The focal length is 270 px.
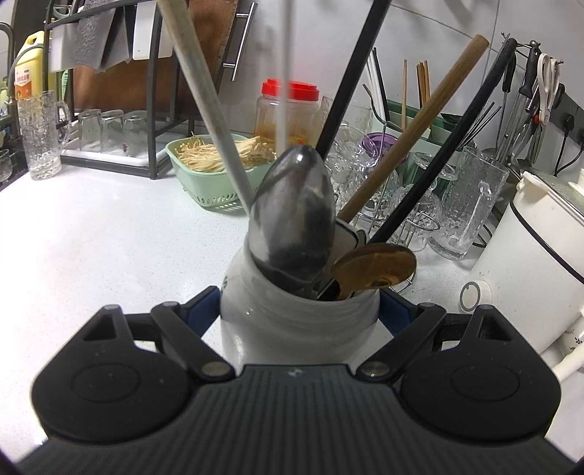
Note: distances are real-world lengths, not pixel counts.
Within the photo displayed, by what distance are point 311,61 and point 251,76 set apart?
4.48 inches

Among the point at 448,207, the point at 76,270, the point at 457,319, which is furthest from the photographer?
the point at 448,207

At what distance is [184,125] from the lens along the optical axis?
0.49m

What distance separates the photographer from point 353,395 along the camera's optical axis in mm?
47

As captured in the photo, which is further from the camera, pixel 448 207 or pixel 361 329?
pixel 448 207

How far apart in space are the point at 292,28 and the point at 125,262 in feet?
1.46

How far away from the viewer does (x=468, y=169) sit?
11.67 inches

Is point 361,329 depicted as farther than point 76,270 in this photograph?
No

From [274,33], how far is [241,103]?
0.15 m

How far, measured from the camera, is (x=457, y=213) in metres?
0.31

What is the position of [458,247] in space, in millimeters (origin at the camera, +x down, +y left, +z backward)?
(29, -234, -336)

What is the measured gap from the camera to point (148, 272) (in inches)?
9.58

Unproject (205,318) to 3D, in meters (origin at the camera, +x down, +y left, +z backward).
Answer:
(0.038, 0.038, -0.105)

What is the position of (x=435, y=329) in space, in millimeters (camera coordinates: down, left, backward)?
(33, -45, -73)

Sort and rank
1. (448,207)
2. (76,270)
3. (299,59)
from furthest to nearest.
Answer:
(299,59), (448,207), (76,270)

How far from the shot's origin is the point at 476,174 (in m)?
0.29

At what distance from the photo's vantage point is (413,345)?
0.211 feet

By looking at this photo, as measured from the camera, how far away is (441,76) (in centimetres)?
38.3

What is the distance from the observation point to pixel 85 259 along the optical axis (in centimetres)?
23.0

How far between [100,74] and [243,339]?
0.58 metres

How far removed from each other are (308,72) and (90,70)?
45.8 centimetres

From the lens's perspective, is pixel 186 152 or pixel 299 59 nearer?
pixel 186 152

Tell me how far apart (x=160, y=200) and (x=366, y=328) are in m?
0.34
